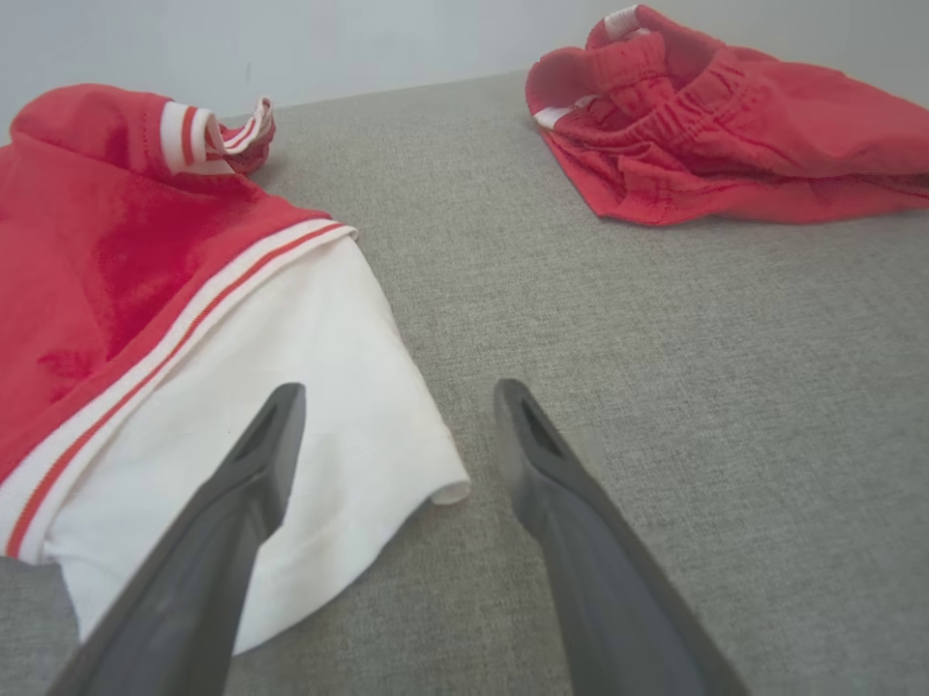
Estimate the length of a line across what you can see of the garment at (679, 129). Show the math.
Real size ≈ 17.1 cm
Endpoints: (528, 78), (909, 208)
Apparent size = √((909 - 528)² + (208 - 78)²) = 403 px
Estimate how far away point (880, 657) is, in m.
0.096
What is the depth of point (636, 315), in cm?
15.8
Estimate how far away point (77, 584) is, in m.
0.119
